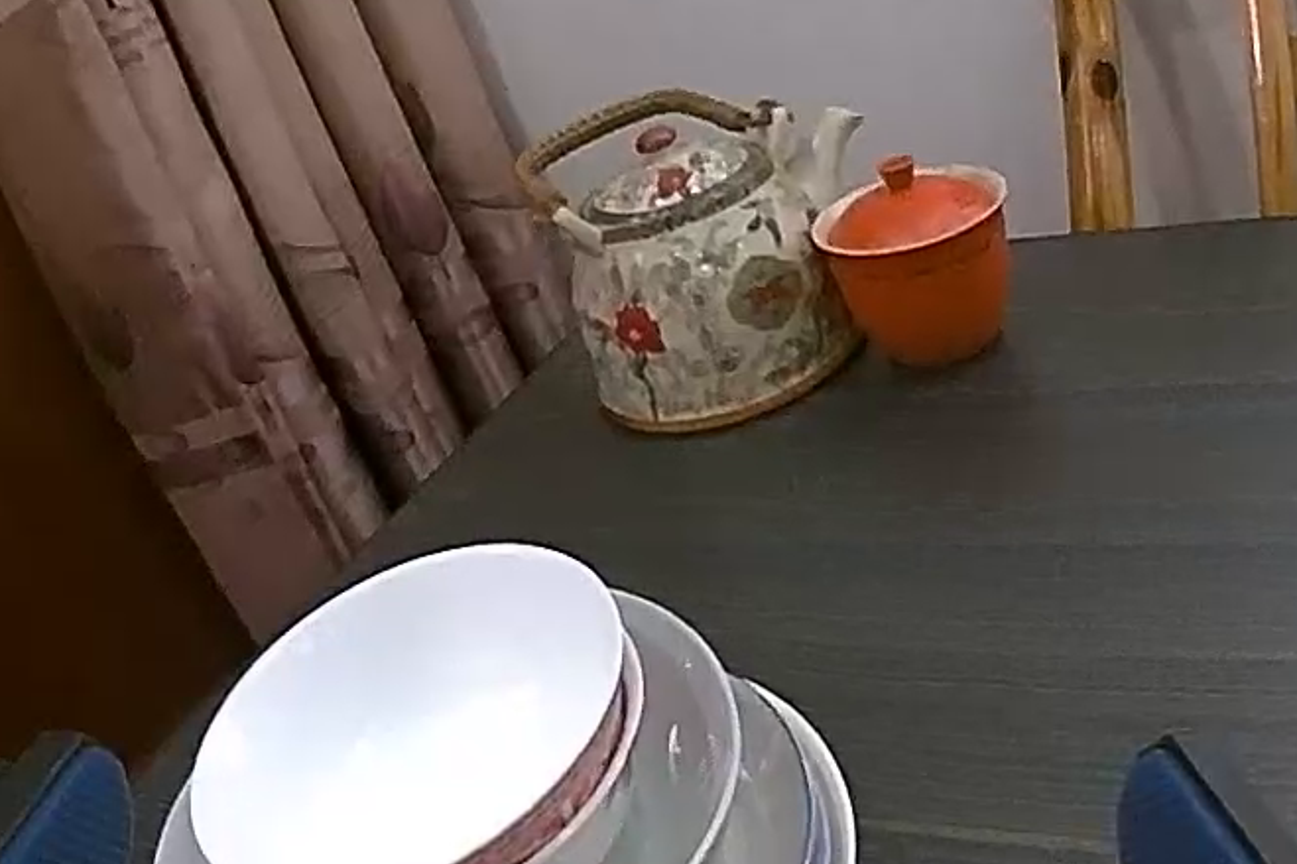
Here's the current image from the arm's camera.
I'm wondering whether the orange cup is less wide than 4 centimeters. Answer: no
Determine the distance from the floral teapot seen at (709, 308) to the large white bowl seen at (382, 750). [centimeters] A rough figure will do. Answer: 30 centimeters
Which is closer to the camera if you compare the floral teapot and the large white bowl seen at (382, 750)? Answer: the large white bowl
